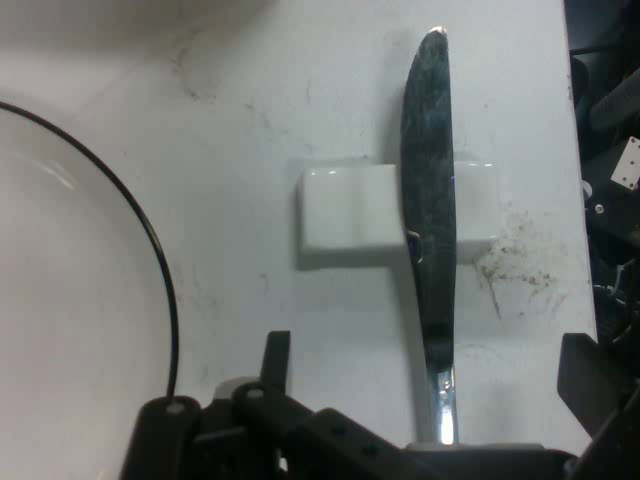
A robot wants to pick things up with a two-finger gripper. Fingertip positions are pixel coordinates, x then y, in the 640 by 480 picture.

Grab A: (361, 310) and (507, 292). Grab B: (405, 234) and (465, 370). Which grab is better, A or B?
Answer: A

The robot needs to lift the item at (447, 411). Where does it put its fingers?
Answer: [[275, 236], [525, 239]]

